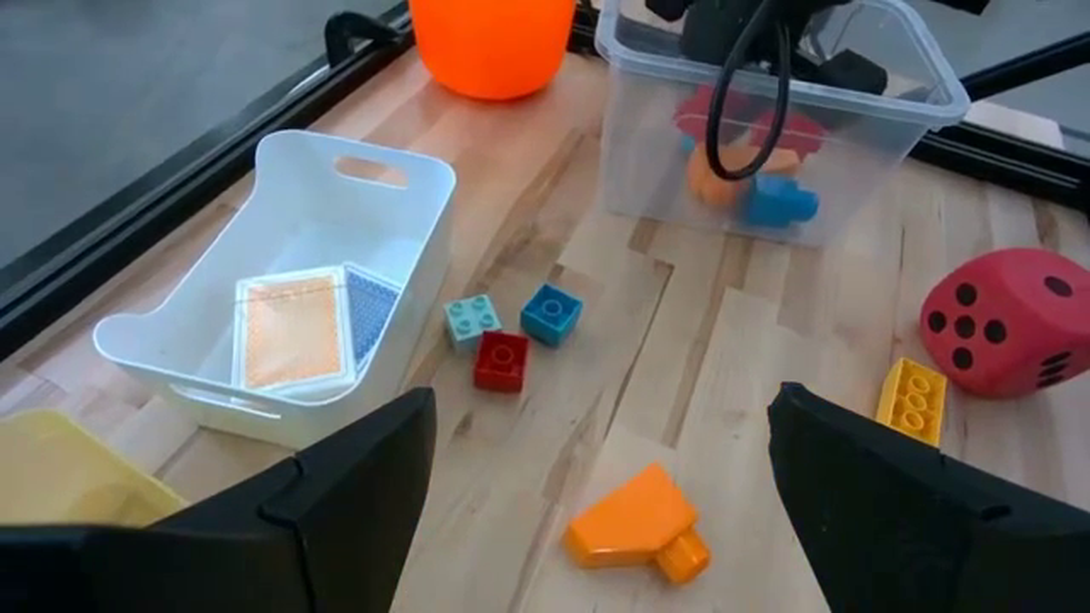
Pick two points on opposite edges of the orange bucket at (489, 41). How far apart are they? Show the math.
True span: about 14.2 cm
Opposite edges: (419, 50), (564, 50)
Apparent span = 564 - 419 = 145 px
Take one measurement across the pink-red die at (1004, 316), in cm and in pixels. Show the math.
True span: about 10.5 cm
Opposite edges: (1004, 249), (1004, 397)
Apparent span = 397 - 249 = 148 px
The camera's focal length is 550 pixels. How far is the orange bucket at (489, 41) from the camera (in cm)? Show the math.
Depth = focal length * true span / apparent span = 550 * 14.2 / 145 = 53.9 cm
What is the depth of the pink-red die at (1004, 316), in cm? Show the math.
Depth = focal length * true span / apparent span = 550 * 10.5 / 148 = 39.0 cm
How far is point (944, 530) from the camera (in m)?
0.063
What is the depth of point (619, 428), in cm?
35.6
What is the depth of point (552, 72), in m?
0.568
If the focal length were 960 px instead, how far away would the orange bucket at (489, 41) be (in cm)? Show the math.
Depth = focal length * true span / apparent span = 960 * 14.2 / 145 = 94.0 cm
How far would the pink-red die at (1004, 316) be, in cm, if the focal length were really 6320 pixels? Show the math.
Depth = focal length * true span / apparent span = 6320 * 10.5 / 148 = 448.4 cm
